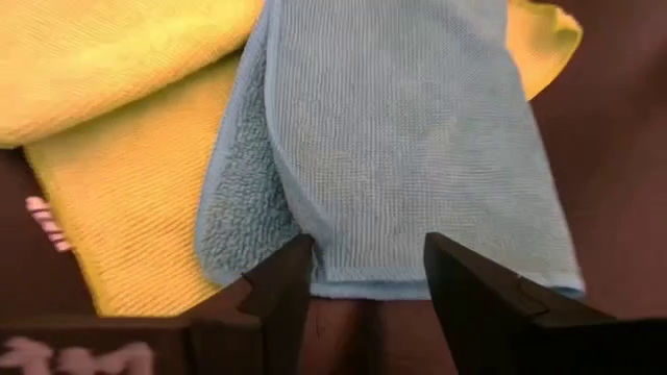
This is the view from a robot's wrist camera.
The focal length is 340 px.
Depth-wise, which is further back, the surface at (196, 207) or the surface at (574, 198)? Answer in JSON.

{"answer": "surface at (574, 198)"}

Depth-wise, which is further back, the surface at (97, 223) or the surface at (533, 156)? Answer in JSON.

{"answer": "surface at (533, 156)"}

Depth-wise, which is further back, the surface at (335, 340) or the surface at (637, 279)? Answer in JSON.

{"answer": "surface at (637, 279)"}

